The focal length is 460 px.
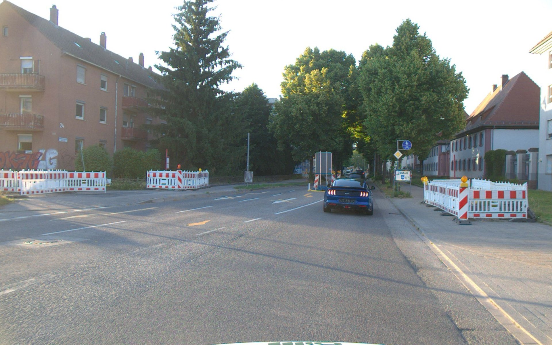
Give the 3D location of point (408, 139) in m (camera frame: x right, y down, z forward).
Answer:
(8.67, -1.92, 31.50)

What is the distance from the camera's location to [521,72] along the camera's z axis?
197ft

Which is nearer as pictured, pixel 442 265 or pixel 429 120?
pixel 442 265

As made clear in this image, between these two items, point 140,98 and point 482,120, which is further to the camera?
point 482,120

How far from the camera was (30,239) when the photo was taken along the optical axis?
955 centimetres

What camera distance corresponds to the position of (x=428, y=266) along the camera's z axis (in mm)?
8212

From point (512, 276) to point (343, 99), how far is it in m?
55.0

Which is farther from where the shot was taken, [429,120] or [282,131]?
[282,131]

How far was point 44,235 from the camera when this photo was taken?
10117 mm

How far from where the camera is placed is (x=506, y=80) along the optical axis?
65312mm

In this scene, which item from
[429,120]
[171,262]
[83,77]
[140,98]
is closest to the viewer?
[171,262]

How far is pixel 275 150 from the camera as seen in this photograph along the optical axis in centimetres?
6554

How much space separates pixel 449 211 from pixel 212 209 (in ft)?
29.4

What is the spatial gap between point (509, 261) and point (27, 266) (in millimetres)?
8235

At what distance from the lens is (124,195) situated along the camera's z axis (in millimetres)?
21833

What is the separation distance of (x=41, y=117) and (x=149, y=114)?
34.4 feet

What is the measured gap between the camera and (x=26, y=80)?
111ft

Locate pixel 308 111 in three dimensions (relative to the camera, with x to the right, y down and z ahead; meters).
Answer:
(3.08, -6.18, 51.59)

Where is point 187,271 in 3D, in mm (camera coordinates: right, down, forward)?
(-1388, 1448, 6921)

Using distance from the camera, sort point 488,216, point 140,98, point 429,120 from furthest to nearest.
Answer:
point 140,98
point 429,120
point 488,216

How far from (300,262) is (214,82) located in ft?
119

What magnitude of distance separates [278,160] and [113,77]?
28.9 m

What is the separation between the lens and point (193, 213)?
51.6 ft
